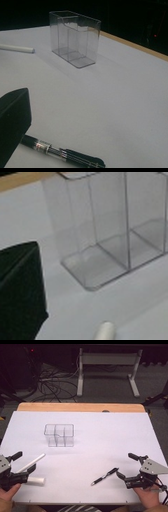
From the viewpoint of this photo, the spot at pixel (11, 309) is 3 inches away.
In this image, the depth of the spot at pixel (97, 334) is roughly 9 inches.
The spot at pixel (134, 278) appears at a camera distance of 11 inches.
Measured in 3D, the distance from the spot at pixel (97, 334) to the spot at pixel (11, 309) is 6 inches.
Straight-line distance, the spot at pixel (111, 293) to the spot at pixel (31, 272): 7 inches.
Of the two, the spot at pixel (31, 272) and the spot at pixel (84, 315), the farther is the spot at pixel (84, 315).
